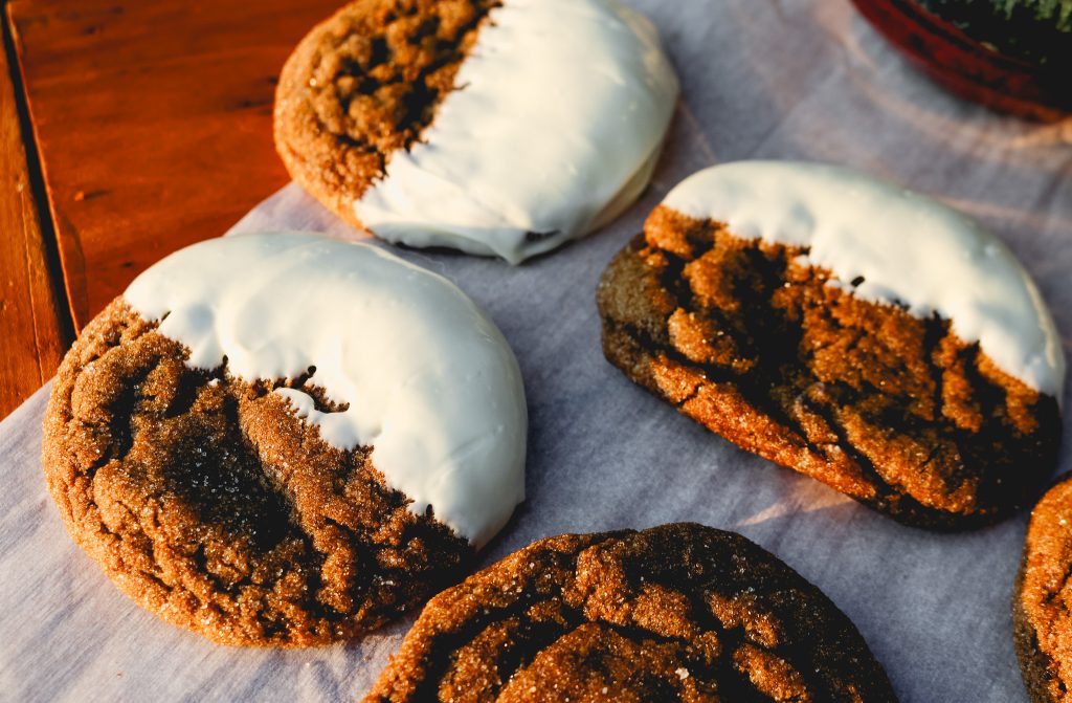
Measure the width of the cookie at column 287, row 439 from the image.
83mm
